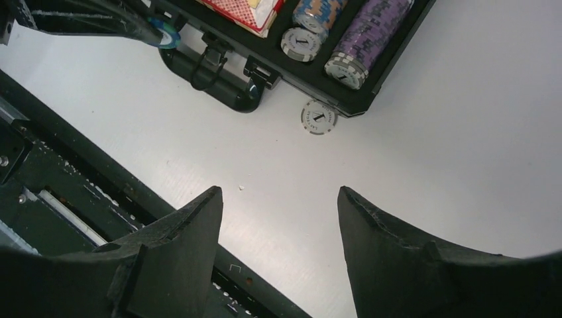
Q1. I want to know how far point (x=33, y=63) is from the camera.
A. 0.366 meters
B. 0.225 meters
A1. A

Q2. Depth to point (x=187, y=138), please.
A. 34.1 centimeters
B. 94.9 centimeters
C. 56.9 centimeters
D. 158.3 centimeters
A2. A

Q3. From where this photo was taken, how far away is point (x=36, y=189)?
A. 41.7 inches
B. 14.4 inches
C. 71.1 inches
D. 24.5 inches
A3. B

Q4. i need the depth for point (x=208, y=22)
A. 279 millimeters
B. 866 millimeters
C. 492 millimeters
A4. A

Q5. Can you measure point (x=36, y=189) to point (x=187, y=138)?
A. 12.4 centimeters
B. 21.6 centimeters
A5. B

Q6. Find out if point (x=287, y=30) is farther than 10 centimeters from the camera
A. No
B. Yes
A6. B

